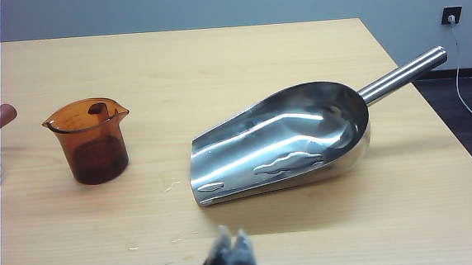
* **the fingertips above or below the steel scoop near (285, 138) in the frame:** below
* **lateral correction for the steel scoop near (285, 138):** right
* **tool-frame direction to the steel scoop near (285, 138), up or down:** down
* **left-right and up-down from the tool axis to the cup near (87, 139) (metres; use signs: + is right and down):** -0.152, 0.121
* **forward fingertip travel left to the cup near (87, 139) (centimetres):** 19.4
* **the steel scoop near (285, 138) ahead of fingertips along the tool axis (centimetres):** 22.3
